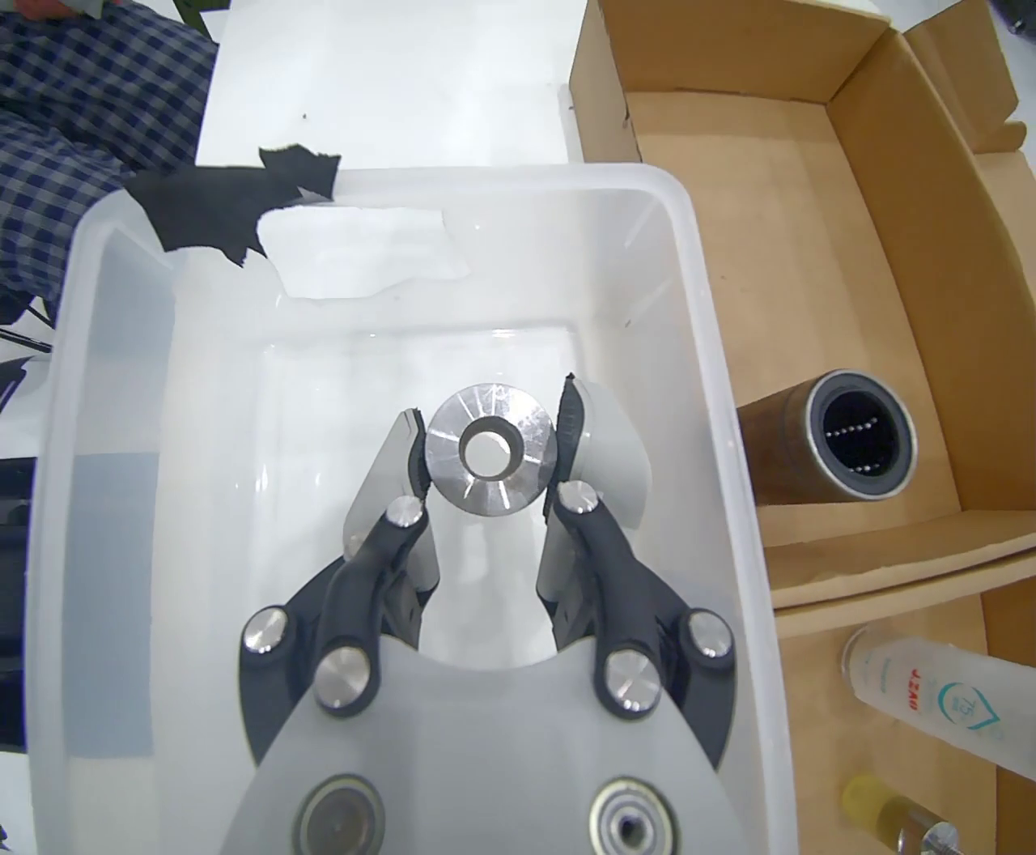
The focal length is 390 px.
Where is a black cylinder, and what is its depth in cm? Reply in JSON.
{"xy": [793, 449], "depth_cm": 14.2}
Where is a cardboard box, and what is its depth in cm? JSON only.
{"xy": [854, 173], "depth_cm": 25.3}
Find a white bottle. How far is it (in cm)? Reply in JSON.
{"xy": [890, 675], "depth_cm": 15.8}
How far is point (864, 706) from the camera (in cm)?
18.1
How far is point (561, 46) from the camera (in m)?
0.268
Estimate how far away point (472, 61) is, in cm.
26.0
